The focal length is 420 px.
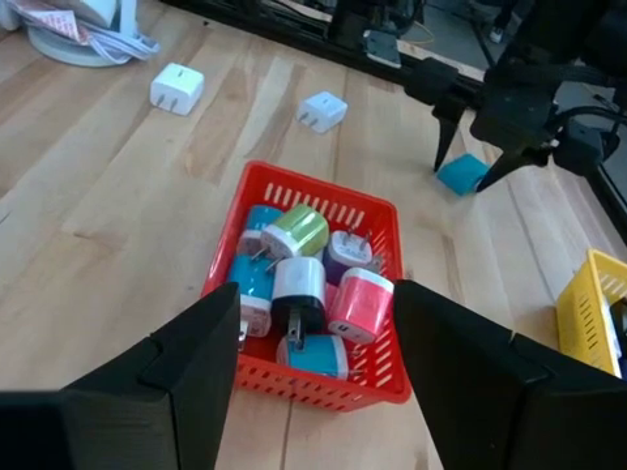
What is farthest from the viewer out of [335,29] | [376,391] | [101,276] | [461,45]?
[461,45]

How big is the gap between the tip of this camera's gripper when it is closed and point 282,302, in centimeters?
13.0

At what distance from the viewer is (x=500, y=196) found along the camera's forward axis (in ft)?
1.612

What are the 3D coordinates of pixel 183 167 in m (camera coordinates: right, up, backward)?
(-0.112, 0.058, -0.358)

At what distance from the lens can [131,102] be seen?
395 millimetres

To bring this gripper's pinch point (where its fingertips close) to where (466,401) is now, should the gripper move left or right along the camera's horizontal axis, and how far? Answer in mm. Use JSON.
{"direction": "right", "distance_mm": 22}

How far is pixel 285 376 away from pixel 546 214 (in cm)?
40.8

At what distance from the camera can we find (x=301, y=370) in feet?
0.684

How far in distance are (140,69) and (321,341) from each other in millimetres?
360

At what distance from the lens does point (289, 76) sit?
53.4 cm

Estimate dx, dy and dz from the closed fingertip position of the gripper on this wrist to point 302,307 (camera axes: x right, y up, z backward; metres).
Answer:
(-0.010, -0.022, -0.126)

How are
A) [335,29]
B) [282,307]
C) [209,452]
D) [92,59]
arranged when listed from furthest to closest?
[335,29] > [92,59] > [282,307] > [209,452]

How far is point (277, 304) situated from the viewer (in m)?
0.238

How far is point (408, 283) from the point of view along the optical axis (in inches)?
4.03

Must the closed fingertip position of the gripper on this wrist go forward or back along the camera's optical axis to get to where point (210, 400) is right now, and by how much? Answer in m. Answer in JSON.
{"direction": "back", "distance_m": 0.031}

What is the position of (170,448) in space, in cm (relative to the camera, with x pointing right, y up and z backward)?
(-2.0, -3.0, -5.9)

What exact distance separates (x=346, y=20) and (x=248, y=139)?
27.3cm

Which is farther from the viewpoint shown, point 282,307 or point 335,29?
point 335,29

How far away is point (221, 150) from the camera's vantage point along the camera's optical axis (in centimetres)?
39.0

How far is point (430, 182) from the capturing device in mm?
467

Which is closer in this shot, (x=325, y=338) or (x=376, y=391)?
(x=376, y=391)

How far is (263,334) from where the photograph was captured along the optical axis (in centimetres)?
25.5

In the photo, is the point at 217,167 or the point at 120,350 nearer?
the point at 120,350

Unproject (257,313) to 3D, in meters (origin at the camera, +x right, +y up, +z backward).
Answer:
(-0.032, -0.045, -0.241)

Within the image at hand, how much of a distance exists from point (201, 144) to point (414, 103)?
33.1 centimetres

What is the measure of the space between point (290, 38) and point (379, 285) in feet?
1.501

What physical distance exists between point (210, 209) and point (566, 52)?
31.6 centimetres
